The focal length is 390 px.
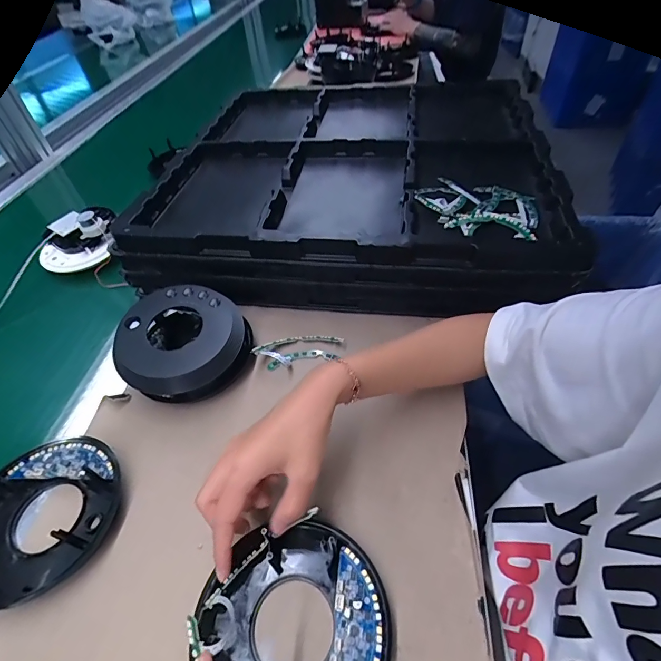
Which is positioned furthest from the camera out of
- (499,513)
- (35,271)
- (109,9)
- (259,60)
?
(259,60)

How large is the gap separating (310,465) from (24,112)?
0.93 meters

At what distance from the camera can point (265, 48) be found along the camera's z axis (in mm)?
1797

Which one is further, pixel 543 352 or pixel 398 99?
pixel 398 99

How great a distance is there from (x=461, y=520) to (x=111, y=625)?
0.884ft

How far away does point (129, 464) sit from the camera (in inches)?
13.81

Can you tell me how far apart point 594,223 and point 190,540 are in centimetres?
91.3

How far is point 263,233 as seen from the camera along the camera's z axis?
420 mm

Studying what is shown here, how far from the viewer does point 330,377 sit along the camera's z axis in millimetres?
295

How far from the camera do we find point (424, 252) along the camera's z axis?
15.79 inches

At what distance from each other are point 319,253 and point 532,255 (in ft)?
0.70

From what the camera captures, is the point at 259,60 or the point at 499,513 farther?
the point at 259,60

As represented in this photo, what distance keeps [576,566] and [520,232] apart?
30.5cm

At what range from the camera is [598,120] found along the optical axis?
1828mm

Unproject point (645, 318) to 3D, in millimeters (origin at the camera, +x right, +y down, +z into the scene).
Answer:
(196, -8, 241)

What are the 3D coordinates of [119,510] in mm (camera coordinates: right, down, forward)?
(-178, 152, 327)

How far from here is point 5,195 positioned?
2.591ft

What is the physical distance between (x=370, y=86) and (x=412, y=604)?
72.0cm

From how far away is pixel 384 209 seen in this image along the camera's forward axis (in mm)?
465

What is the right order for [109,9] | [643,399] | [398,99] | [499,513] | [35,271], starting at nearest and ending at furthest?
[643,399] < [499,513] < [35,271] < [398,99] < [109,9]

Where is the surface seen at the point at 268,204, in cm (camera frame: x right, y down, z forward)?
(-7.3, -14.8, 45.7)

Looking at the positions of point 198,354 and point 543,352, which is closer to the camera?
point 543,352

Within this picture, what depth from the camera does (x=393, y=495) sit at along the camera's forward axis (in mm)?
329
